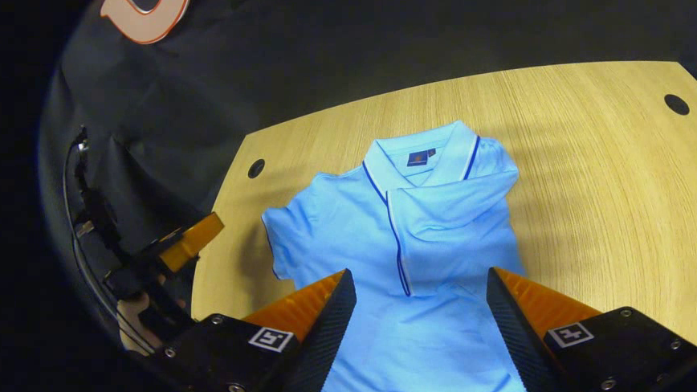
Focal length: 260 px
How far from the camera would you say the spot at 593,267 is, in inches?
approximately 6.4 inches
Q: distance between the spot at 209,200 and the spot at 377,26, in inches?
approximately 26.7 inches
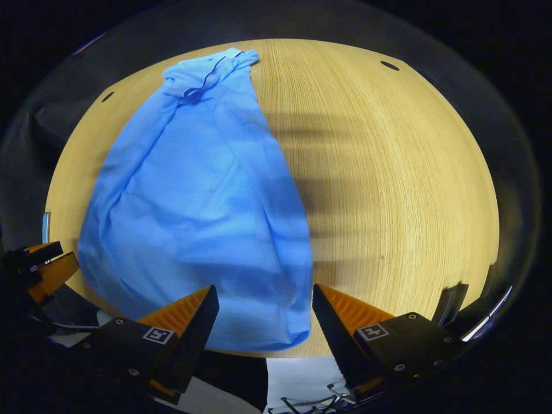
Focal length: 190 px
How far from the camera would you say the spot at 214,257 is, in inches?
approximately 6.0 inches
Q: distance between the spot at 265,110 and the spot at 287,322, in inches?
approximately 10.5 inches
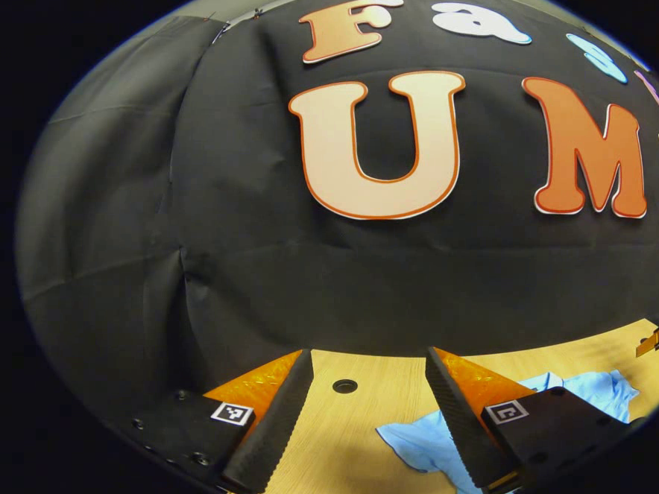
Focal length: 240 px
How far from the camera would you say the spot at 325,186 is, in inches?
approximately 18.5 inches
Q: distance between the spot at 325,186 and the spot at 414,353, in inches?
approximately 19.3 inches
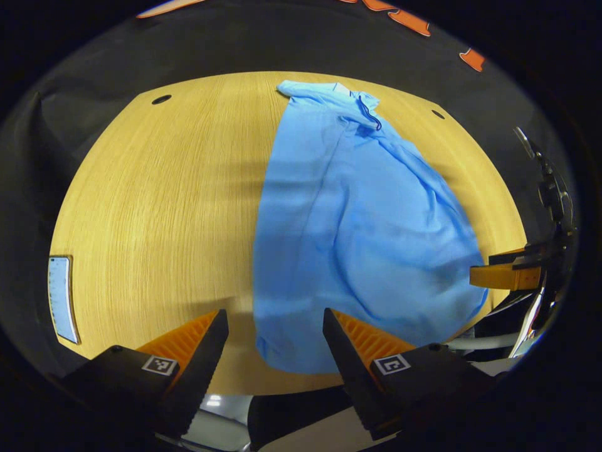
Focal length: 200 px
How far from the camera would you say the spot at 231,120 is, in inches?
approximately 11.7 inches
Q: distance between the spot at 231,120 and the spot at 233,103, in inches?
approximately 3.1 inches
